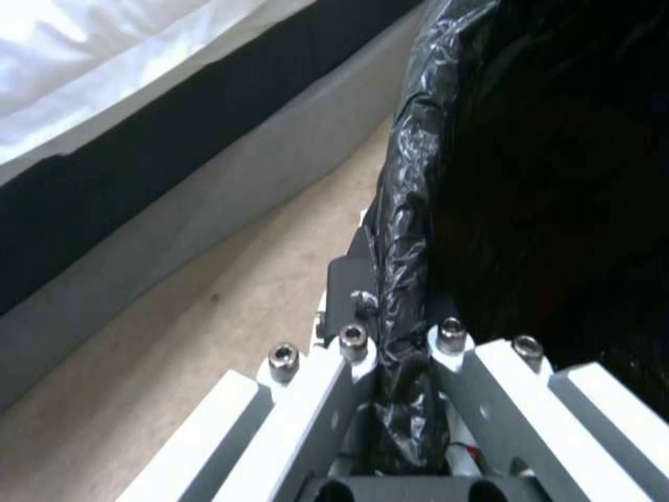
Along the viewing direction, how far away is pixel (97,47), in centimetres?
Estimated at 44.3cm.

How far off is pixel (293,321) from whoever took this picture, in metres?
About 0.641m.

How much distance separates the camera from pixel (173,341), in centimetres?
I'd say 66.7cm.

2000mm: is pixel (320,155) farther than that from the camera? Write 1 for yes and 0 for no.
0

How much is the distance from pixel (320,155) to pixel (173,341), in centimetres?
I'd say 49.7cm.

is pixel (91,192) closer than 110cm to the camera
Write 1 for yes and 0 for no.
1

